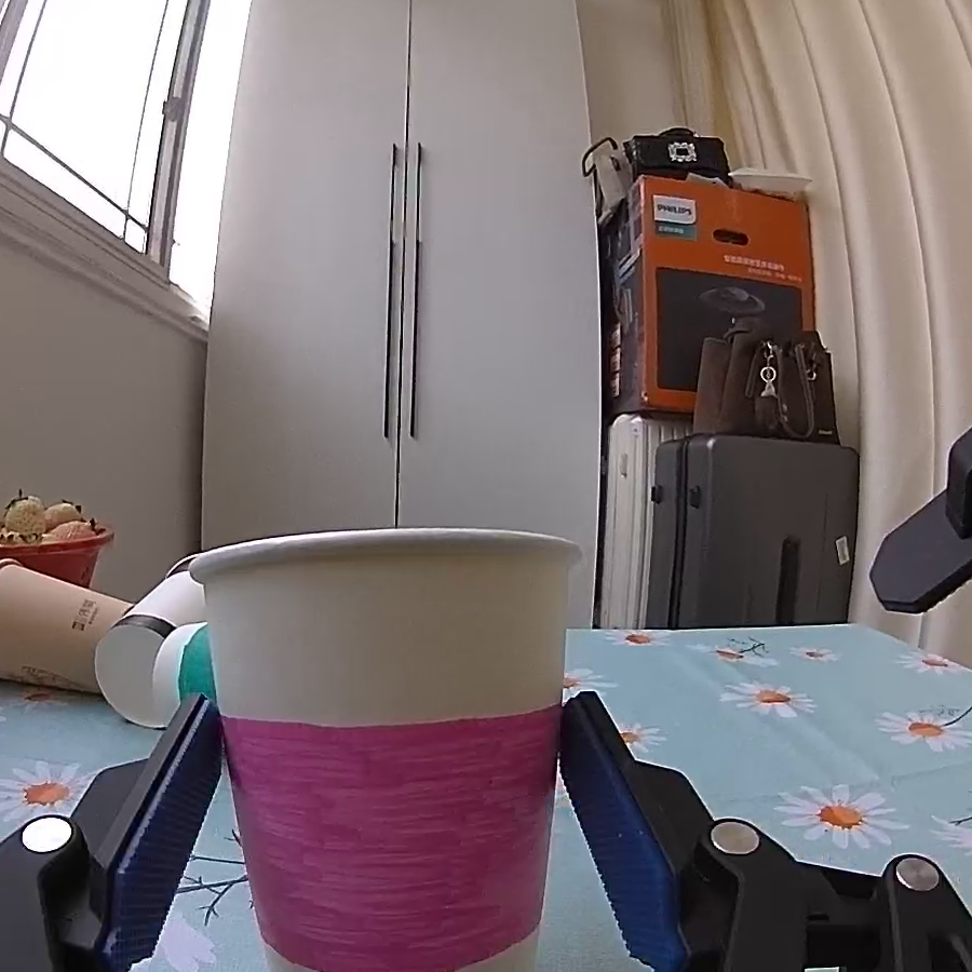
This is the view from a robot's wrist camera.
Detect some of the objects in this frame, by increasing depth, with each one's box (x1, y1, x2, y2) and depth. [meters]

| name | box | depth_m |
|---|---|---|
| dark gray suitcase | [646, 435, 859, 629] | 1.089 |
| brown handbag | [771, 330, 839, 443] | 1.093 |
| brown handbag | [692, 323, 771, 434] | 1.162 |
| black bag | [623, 127, 730, 183] | 1.239 |
| orange cardboard box | [607, 176, 814, 414] | 1.263 |
| white suitcase | [596, 415, 690, 629] | 1.449 |

